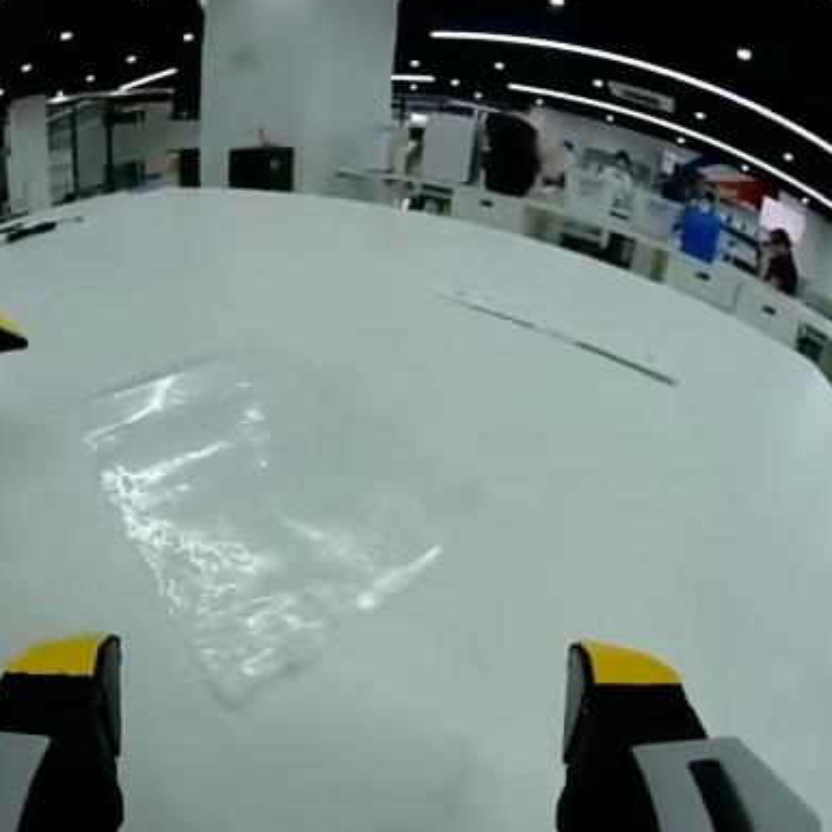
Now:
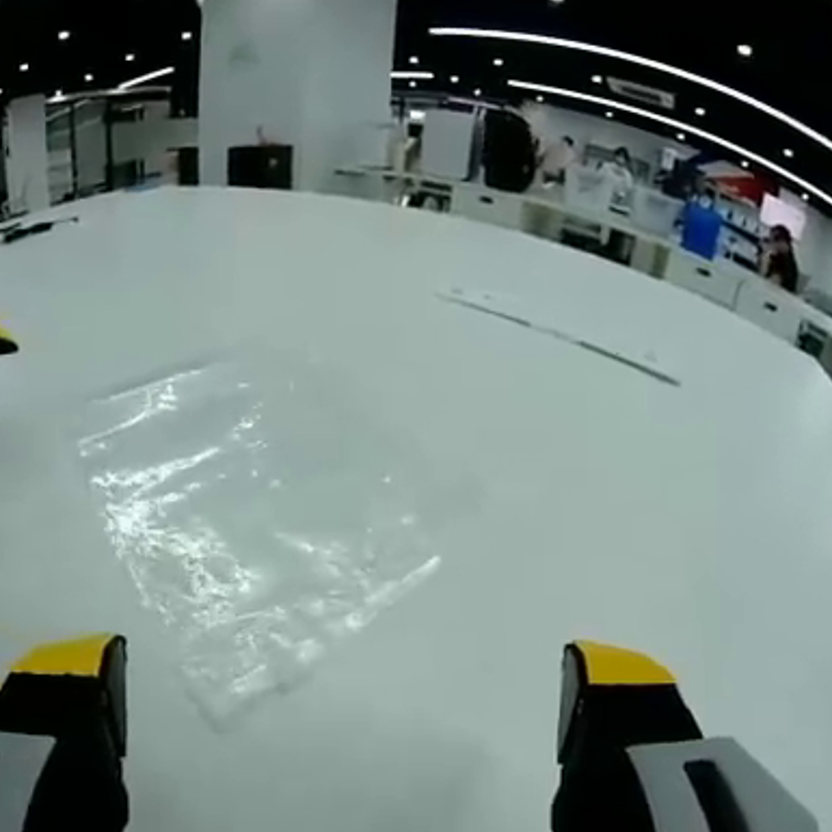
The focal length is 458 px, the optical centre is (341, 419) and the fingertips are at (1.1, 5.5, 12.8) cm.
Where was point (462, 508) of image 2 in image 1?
[462, 507]
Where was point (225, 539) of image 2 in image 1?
[234, 527]
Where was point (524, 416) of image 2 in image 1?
[523, 414]
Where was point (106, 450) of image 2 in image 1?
[115, 443]
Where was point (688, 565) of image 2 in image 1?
[683, 558]
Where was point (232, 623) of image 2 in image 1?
[243, 607]
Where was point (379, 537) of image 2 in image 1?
[384, 524]
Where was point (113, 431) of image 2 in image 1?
[121, 424]
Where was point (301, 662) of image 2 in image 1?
[311, 643]
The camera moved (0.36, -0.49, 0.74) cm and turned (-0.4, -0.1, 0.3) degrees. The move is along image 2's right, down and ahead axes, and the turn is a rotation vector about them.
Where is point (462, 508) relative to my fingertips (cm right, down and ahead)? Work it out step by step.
Same point in image 1: (462, 507)
Lens distortion: small
Without the rotation = (462, 507) rotated by (0.4, 0.1, -0.3) degrees = (463, 503)
Parallax in y = 503 - 508 = -5 px, too small to triangulate
Depth: about 22.9 cm
Right of the camera: about 6.3 cm
Down from the camera: about 4.6 cm
Offset = (right, down, depth) - fingertips = (6.3, 4.6, 22.9) - (1.1, 5.5, 12.8) = (5.2, -0.9, 10.1) cm
Is that point where the fingertips would close? no
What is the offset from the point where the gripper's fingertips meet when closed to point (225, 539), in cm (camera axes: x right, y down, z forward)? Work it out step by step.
Same point in image 1: (234, 527)
Lens distortion: small
Without the rotation = (234, 527) rotated by (0.4, 0.1, -0.3) degrees = (236, 524)
Parallax in y = 524 - 539 = -15 px
Pixels from centre = 524 - 419 = 105 px
Depth = (focal length * move down - pixels from centre * move ahead) / parallax = (458 * (-0.49) - 105 * 0.74) / (-15) = (-224.42 - 77.7) / (-15) = -302.12 / (-15) = 20.1 cm
Right of the camera: about -5.3 cm
Down from the camera: about 5.5 cm
Offset = (right, down, depth) - fingertips = (-5.3, 5.5, 20.1) - (1.1, 5.5, 12.8) = (-6.4, 0.0, 7.3) cm
Is that point where the fingertips would close? no
